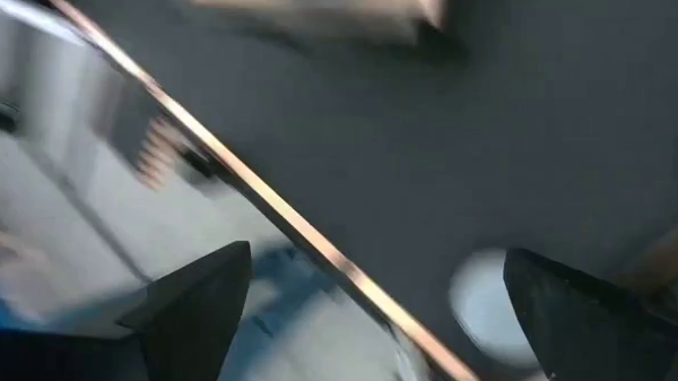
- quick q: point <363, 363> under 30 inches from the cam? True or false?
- False.
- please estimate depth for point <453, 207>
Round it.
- Approx. 14 inches.
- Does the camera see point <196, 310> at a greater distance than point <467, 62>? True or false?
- False.
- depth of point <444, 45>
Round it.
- Approx. 13 inches.
